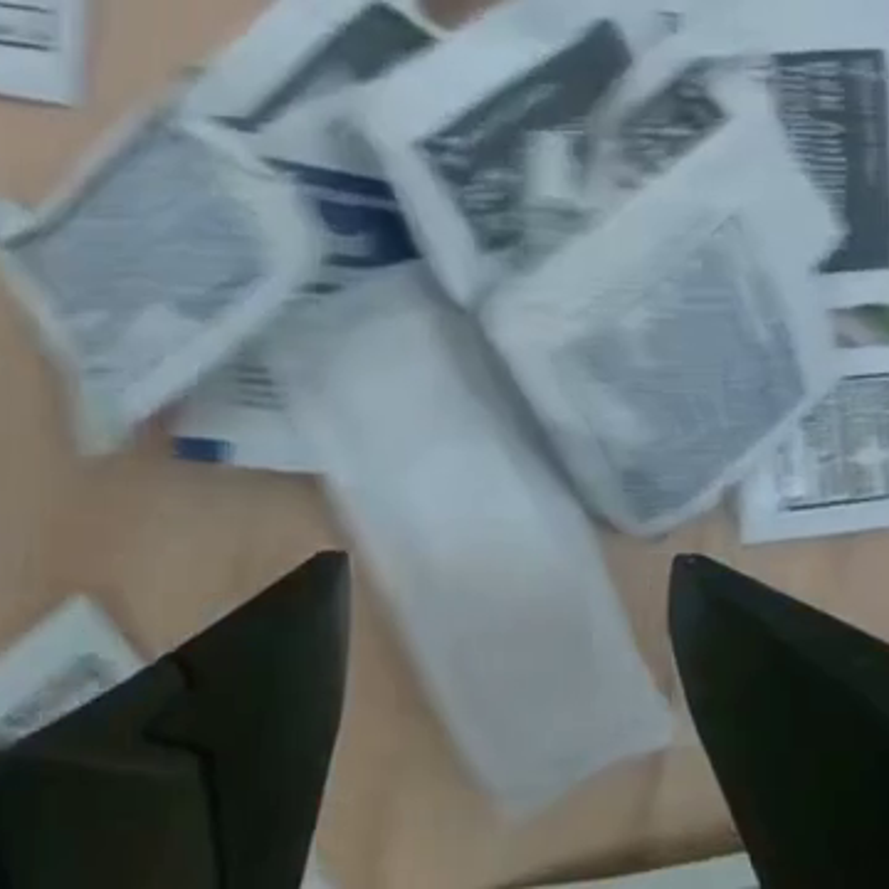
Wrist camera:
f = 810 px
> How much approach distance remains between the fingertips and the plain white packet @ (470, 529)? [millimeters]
21 mm.
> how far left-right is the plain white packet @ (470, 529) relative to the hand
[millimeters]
5 mm left.
